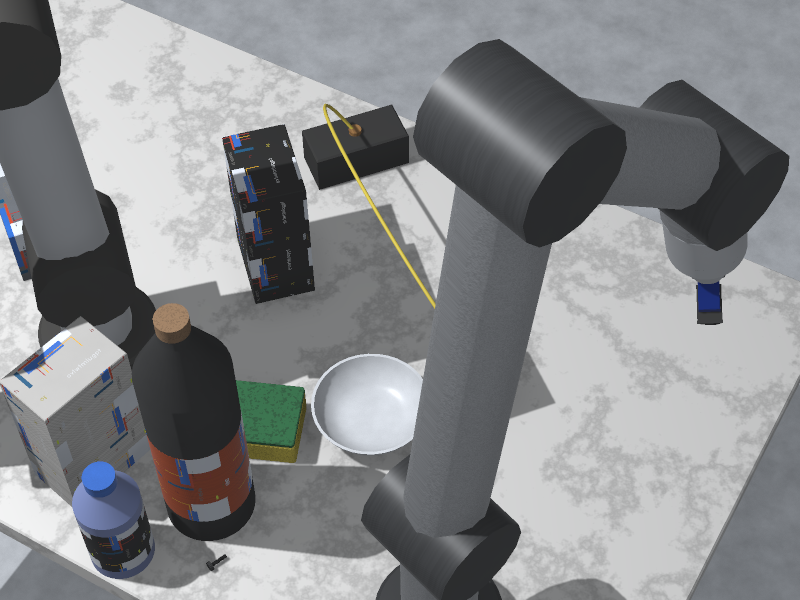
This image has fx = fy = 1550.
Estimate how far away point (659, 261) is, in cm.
171.0
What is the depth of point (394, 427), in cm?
158.2
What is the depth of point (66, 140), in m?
1.37
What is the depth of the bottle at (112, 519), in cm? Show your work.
Actual span ~ 6.0 cm
Edges: (80, 530), (144, 509)
Span in pixels = sqrt((144 - 80)**2 + (530 - 509)**2) = 67 px
Depth = focal length * actual span / span in pixels = 1550 * 6.0 / 67 = 138.8 cm
